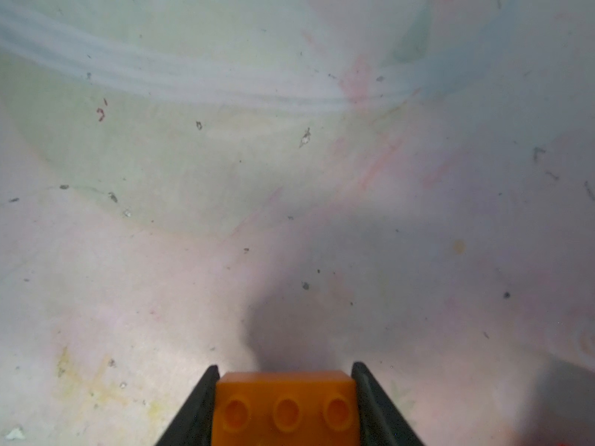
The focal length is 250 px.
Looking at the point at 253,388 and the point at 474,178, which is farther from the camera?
the point at 474,178

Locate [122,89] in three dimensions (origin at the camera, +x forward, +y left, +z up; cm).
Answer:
(10.7, 7.7, 5.5)

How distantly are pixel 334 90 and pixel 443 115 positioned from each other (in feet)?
0.167

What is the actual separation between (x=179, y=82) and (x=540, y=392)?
216 millimetres

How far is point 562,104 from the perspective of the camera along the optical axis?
4.98 inches

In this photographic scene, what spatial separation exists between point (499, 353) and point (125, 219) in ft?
0.599

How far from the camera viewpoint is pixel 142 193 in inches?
4.23

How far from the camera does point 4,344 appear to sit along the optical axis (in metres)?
0.101

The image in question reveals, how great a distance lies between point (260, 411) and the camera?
68 millimetres

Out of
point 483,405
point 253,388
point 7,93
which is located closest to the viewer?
point 253,388

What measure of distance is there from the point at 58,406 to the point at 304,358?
0.374ft

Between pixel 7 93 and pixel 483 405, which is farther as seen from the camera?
pixel 483 405

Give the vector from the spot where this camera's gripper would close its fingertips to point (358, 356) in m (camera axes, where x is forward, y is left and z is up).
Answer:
(0.024, -0.034, -0.004)

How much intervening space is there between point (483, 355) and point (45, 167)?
21.6 cm

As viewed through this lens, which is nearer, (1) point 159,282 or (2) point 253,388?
(2) point 253,388

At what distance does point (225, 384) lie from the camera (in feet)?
0.233

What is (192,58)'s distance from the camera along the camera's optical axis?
0.110 meters

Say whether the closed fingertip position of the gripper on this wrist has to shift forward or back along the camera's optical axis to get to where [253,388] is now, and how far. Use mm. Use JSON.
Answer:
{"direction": "back", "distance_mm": 24}

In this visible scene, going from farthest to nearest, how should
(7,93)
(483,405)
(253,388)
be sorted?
(483,405) → (7,93) → (253,388)

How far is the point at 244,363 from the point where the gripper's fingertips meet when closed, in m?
0.027

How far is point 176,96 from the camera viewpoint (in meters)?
0.109

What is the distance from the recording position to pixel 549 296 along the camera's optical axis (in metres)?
0.126

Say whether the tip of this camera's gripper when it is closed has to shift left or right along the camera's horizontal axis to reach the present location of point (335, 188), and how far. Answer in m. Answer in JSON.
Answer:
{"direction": "right", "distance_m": 0.023}

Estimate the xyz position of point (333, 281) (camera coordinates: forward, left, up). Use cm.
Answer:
(11.6, -1.6, -2.5)

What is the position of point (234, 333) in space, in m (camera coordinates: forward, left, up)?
(0.111, 0.029, -0.047)

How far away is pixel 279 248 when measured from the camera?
0.114m

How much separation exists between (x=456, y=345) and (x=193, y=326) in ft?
0.403
